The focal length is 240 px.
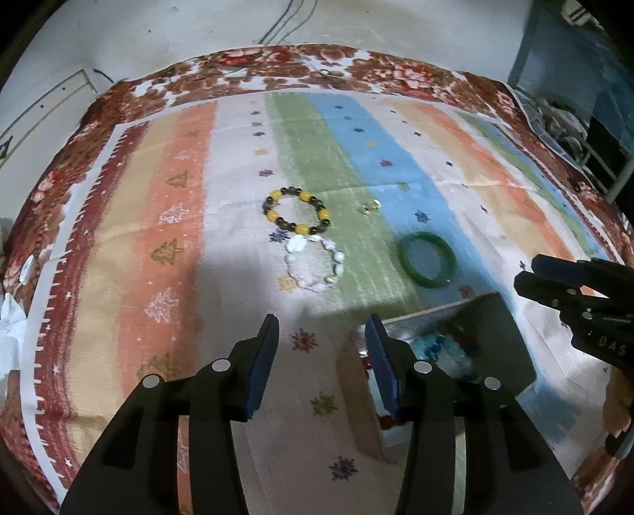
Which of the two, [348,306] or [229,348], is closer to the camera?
[229,348]

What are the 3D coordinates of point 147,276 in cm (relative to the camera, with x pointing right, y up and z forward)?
(-18.9, -1.7, 21.6)

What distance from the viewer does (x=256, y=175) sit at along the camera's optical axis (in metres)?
0.321

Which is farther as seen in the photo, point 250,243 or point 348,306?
point 250,243

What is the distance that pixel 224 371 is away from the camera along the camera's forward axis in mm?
72

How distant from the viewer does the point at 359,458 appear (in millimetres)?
145

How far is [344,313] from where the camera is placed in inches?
8.76

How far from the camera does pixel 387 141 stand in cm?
40.9

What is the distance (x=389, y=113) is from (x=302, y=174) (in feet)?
1.161

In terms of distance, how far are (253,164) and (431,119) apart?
504 millimetres

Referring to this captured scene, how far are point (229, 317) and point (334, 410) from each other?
0.401 ft

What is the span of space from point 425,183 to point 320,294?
256mm

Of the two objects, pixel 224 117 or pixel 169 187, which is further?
pixel 224 117

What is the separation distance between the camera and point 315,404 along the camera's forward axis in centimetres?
17.2

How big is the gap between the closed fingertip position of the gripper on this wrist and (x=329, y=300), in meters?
0.098

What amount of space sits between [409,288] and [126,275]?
31.9cm

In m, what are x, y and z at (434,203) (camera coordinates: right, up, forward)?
(0.166, 0.085, 0.325)

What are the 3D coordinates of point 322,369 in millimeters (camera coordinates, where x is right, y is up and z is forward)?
(1, -91, 190)

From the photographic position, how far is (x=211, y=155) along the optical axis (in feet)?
1.125

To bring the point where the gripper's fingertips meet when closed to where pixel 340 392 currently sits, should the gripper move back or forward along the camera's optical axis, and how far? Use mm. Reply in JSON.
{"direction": "forward", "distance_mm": 49}

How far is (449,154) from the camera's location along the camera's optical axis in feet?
1.388

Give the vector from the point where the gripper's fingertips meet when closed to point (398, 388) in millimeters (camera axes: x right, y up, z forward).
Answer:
(25, -7, -62)

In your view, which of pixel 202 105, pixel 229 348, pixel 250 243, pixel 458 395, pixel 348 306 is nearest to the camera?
pixel 458 395

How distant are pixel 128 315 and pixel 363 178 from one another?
347 millimetres

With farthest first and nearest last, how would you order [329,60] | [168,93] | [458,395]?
[329,60]
[168,93]
[458,395]

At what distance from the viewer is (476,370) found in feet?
0.617

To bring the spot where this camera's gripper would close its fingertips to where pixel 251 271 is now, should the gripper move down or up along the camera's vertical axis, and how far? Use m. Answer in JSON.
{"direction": "up", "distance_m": 0.024}
